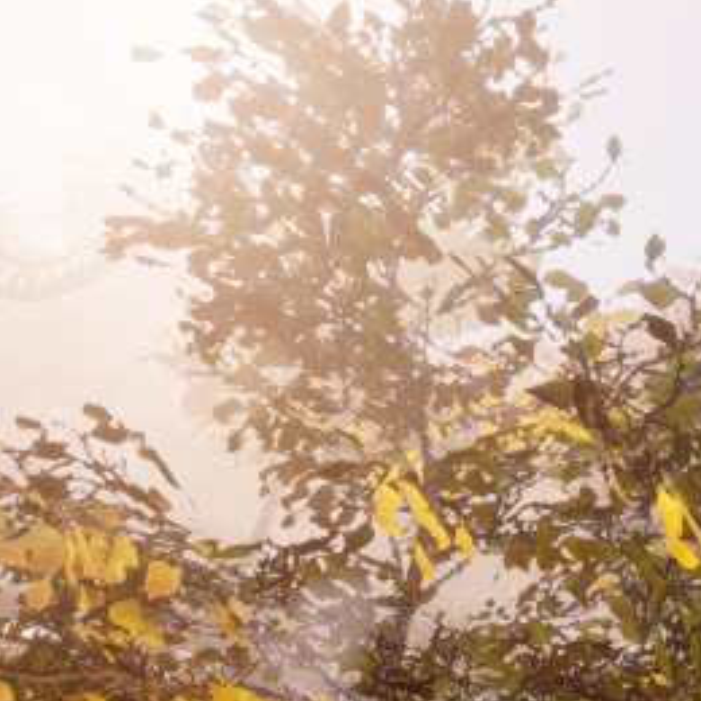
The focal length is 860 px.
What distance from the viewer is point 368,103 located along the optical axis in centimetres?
504

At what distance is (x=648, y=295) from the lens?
544 centimetres

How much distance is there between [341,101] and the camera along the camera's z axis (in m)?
5.47

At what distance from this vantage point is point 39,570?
398cm

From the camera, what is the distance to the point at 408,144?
5.14 metres

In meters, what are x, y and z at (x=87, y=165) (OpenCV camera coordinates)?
(-20.44, -13.58, 67.78)

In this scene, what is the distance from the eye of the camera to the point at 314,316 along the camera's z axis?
18.7ft

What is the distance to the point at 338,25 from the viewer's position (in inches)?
188

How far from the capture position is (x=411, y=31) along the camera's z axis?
5087 mm

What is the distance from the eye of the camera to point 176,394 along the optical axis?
7858 cm

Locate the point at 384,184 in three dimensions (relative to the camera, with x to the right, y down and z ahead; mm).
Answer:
(156, -859, 4982)

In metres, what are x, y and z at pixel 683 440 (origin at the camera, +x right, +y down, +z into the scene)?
(1.36, 0.41, 3.69)
